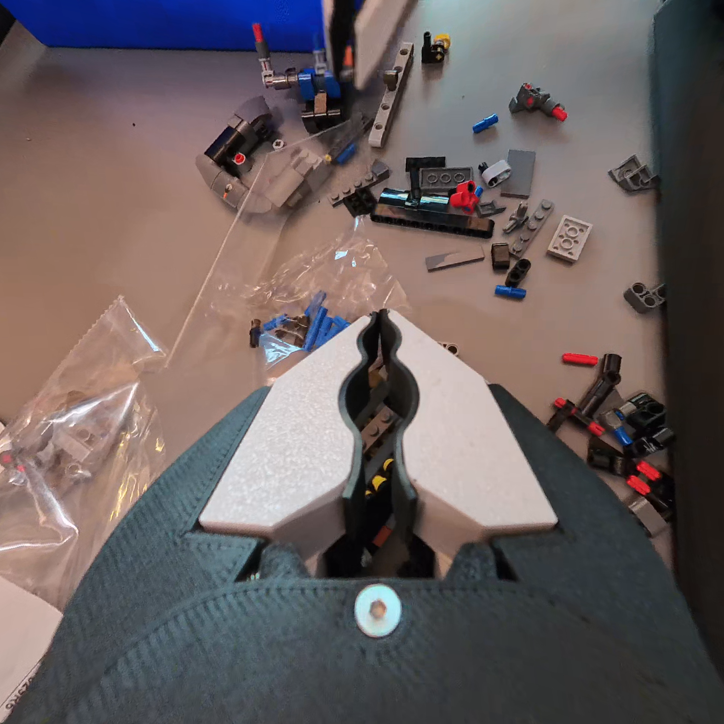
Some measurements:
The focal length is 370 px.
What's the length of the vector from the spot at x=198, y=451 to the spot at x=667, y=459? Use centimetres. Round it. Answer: Approx. 19 centimeters
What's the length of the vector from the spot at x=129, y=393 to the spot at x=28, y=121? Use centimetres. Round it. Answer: Approx. 27 centimeters
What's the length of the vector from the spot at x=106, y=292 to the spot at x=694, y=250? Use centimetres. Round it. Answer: Approx. 32 centimeters
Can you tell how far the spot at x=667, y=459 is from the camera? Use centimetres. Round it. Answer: Approx. 16 centimeters
